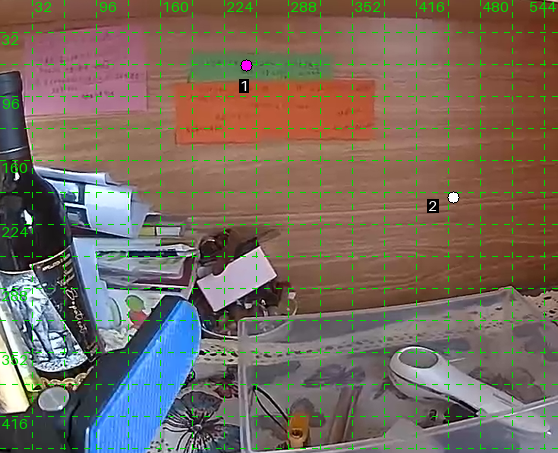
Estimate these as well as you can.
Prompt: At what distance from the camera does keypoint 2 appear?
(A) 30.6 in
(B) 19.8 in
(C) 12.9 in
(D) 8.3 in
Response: B

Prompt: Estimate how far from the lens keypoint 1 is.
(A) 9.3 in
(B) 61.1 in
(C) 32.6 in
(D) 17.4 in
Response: D

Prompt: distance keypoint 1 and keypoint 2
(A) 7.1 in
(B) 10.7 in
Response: B

